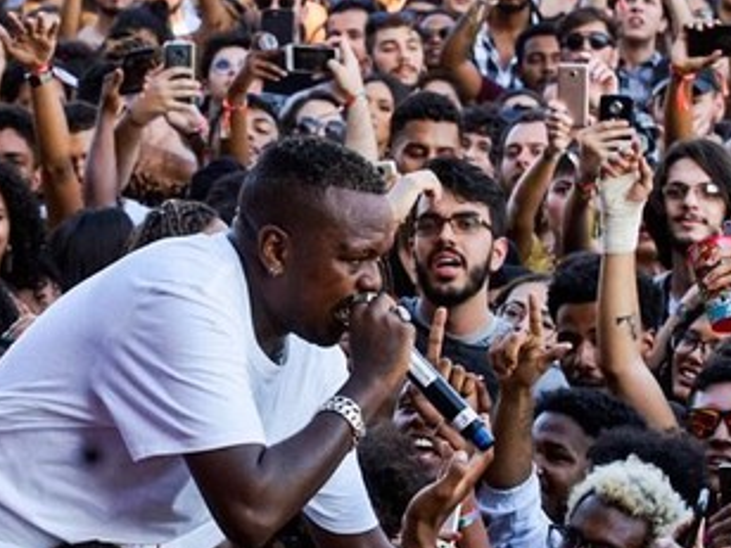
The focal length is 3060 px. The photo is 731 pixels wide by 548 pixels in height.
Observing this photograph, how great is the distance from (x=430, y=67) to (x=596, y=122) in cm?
309

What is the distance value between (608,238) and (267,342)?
112 inches

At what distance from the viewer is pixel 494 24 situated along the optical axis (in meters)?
12.9

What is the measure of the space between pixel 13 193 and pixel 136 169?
84cm

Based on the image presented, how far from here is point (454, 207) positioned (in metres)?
8.19

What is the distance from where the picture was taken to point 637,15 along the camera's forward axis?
471 inches

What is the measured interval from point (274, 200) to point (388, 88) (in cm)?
567

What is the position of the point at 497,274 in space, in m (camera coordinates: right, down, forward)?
(0.38, 0.00, 8.80)

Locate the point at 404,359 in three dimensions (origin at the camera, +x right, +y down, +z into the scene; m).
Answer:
(0.06, 0.14, 4.95)

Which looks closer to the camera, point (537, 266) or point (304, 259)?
point (304, 259)

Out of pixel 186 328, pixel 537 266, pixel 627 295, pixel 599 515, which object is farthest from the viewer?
pixel 537 266

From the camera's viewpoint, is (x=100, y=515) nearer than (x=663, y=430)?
Yes

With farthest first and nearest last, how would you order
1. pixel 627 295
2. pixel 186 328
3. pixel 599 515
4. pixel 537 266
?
pixel 537 266 → pixel 627 295 → pixel 599 515 → pixel 186 328

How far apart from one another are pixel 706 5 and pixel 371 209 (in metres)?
7.76

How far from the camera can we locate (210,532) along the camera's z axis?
5.39 m

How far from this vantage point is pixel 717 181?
8799 mm

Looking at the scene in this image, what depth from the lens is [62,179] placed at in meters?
9.55

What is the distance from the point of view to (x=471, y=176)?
8299 millimetres

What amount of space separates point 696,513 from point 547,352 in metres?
0.52

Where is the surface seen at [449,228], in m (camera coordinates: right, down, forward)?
(0.22, -0.12, 8.15)

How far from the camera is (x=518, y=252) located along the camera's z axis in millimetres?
9490

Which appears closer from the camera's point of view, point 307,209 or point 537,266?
point 307,209

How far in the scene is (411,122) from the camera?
10.1 metres
